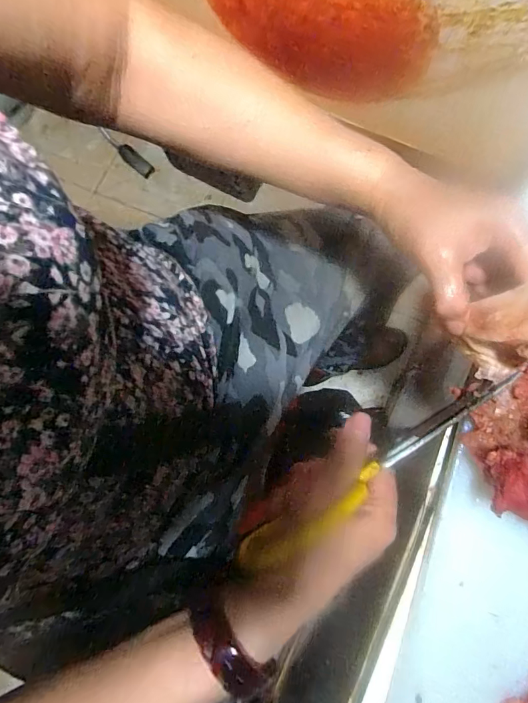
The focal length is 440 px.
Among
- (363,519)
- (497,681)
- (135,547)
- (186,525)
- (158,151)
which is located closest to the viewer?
(363,519)

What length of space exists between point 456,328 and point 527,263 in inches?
2.30

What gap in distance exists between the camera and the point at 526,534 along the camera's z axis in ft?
1.00

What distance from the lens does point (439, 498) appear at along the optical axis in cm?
33.4

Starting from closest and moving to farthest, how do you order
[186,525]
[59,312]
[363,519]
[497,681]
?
1. [59,312]
2. [363,519]
3. [497,681]
4. [186,525]

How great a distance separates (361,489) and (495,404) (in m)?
0.13

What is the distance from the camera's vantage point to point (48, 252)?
21.9cm

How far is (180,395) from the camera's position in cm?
37.0

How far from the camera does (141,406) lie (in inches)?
13.17

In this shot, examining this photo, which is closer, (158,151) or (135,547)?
(135,547)

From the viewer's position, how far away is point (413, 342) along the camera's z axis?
105.7 centimetres

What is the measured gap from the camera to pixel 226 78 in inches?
11.90

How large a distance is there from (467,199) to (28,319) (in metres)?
0.25

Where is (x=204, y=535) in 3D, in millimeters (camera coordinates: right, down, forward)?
(-57, 189, 456)

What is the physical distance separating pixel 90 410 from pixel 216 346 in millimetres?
213

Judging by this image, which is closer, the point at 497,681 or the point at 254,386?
the point at 497,681

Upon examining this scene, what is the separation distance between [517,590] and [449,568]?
52 mm

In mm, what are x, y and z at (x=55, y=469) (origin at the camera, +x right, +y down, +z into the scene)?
(-95, 56, 221)

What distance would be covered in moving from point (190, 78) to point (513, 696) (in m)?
0.47

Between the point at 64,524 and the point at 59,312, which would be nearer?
the point at 59,312

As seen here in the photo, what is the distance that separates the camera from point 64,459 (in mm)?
226

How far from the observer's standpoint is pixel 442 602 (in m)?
0.31

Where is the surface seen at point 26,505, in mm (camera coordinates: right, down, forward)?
(-99, 67, 205)
